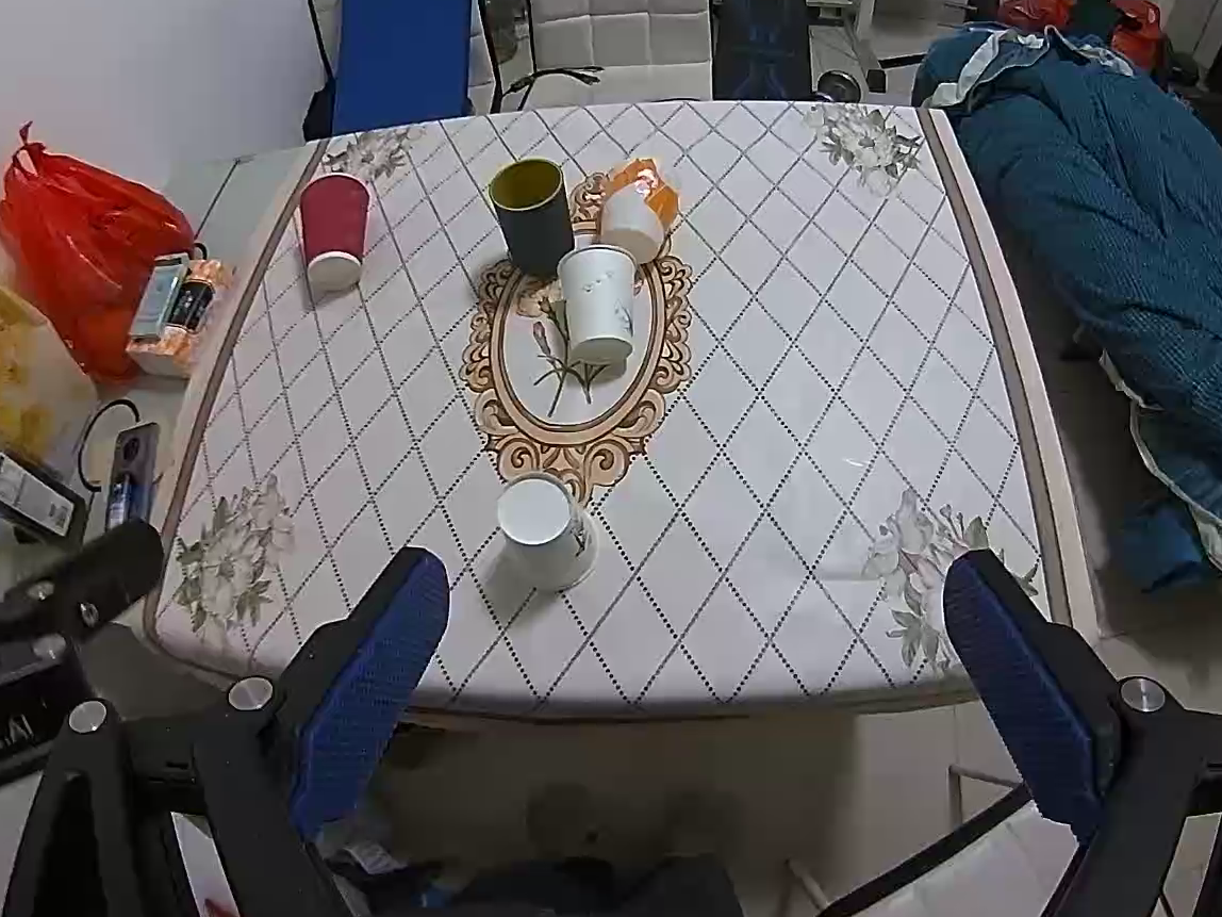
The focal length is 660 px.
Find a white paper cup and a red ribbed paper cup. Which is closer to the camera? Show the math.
White paper cup: at (594, 277), depth: about 56.3 cm
Red ribbed paper cup: at (334, 205), depth: about 62.1 cm
Comparison: 56.3 < 62.1
Closer to the camera: white paper cup
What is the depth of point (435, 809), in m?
0.942
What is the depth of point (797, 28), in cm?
187.6
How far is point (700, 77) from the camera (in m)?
1.332
